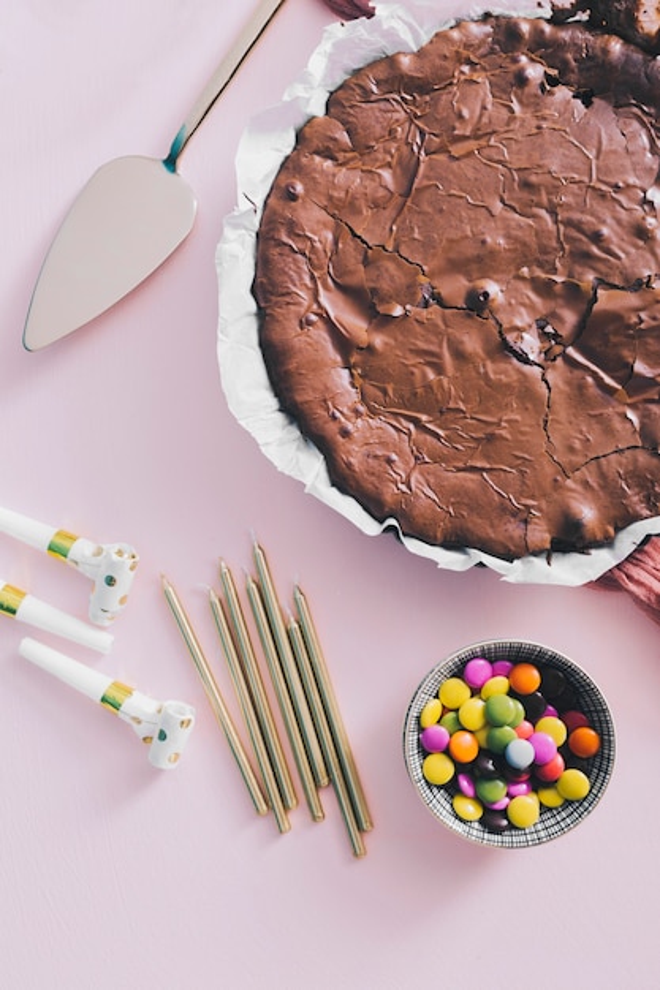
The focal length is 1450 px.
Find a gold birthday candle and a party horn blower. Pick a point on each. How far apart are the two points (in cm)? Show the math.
Gold birthday candle: at (285, 699), depth ≈ 64.2 cm
Party horn blower: at (122, 702), depth ≈ 63.7 cm
Offset across the image ≈ 7.1 cm
Depth offset = 64.2 - 63.7 = 0.5 cm
Total distance = √(offset across the image² + depth offset²) = √(7.1² + 0.5²) = 7.1 cm
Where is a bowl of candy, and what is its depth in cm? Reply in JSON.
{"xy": [508, 744], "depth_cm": 61.0}
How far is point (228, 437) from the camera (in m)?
0.642
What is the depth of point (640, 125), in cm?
59.5
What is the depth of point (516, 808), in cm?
60.8
